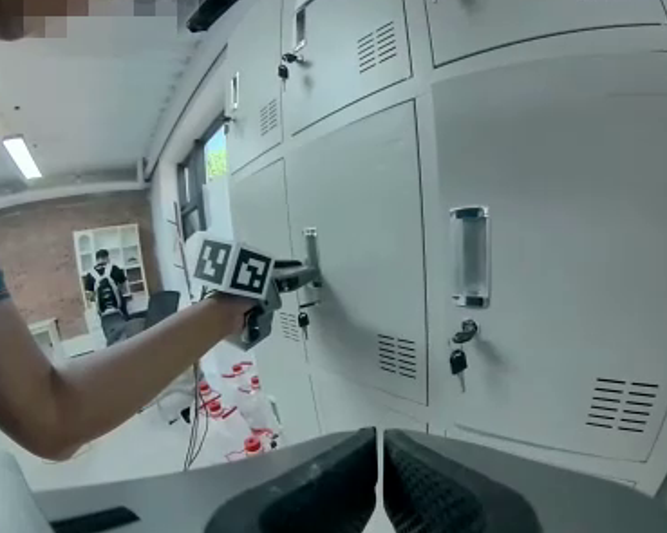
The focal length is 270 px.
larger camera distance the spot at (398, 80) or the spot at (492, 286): The spot at (398, 80)
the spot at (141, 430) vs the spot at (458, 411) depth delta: 156.2 cm
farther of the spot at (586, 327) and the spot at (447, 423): The spot at (447, 423)
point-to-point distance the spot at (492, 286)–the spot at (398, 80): 28.8 cm
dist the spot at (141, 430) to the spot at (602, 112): 293.4 cm
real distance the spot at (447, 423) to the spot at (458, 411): 3.3 cm
